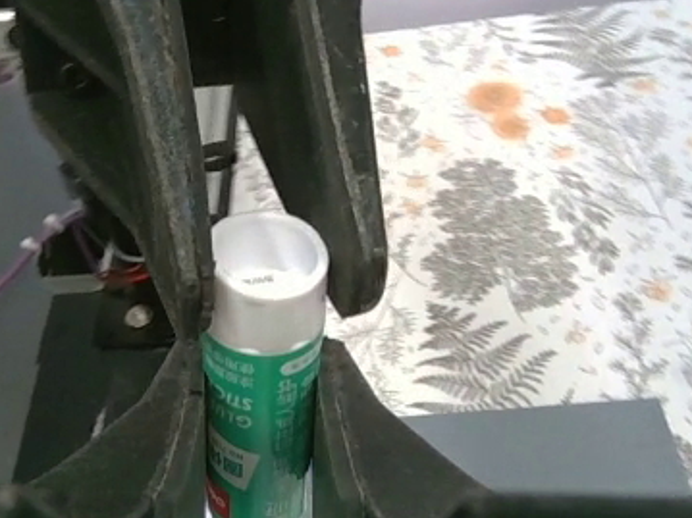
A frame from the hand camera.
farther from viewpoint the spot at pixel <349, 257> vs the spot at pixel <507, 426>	spot at pixel <507, 426>
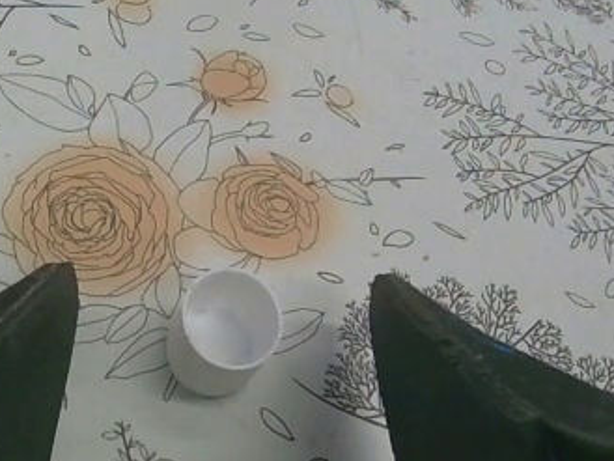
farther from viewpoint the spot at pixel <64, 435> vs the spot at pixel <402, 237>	spot at pixel <402, 237>
